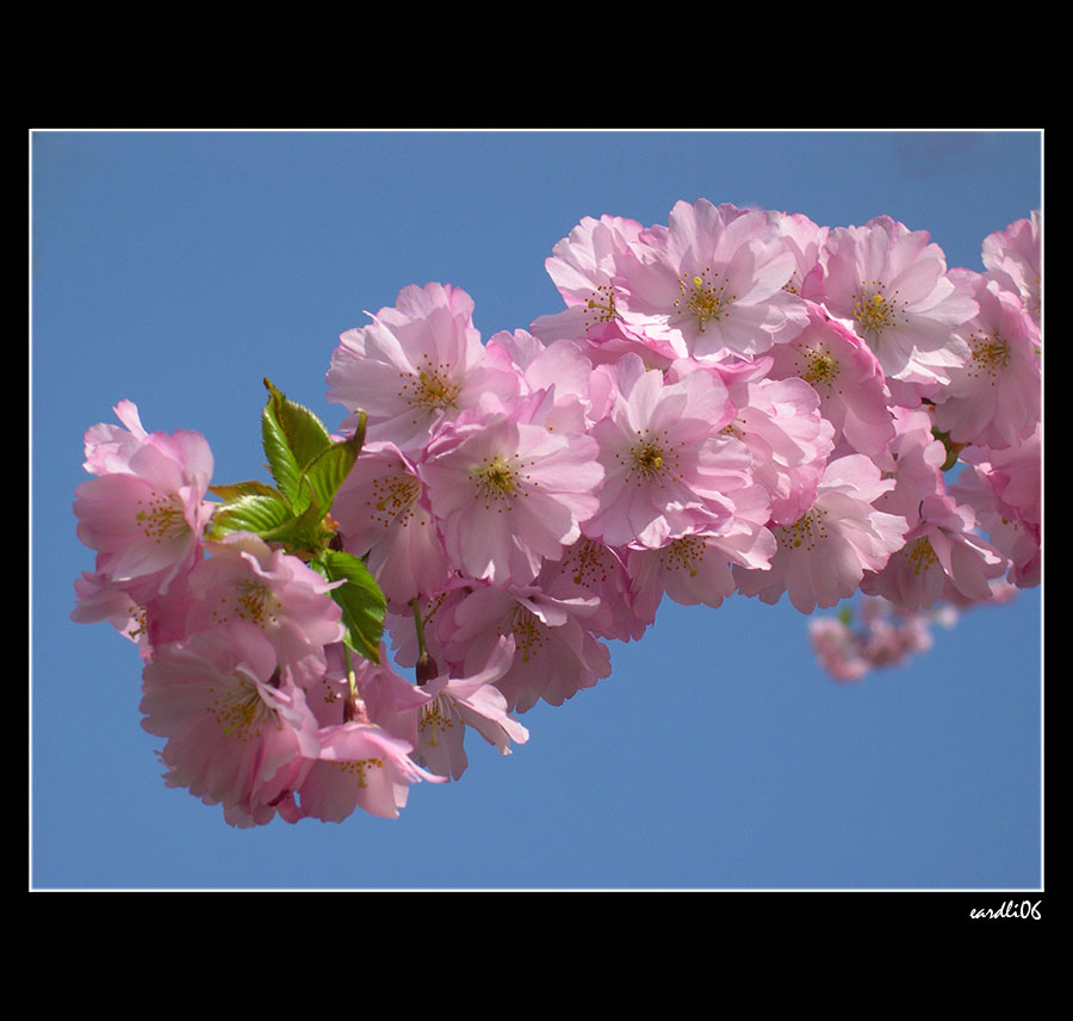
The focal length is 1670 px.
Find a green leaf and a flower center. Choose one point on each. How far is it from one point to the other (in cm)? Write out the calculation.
Green leaf: pixel (291, 443), depth ≈ 40.7 cm
Flower center: pixel (249, 605), depth ≈ 38.0 cm
Difference across the image ≈ 3.9 cm
Depth difference = 40.7 - 38.0 = 2.7 cm
Total distance = √(difference across the image² + depth difference²) = √(3.9² + 2.7²) = 4.7 cm
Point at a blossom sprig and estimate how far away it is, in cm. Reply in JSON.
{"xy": [574, 500], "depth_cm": 40.5}
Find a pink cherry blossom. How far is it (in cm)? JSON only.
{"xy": [227, 719], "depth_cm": 39.2}
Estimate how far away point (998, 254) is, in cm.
51.3
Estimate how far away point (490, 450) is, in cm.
39.9
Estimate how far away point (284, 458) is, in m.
0.404
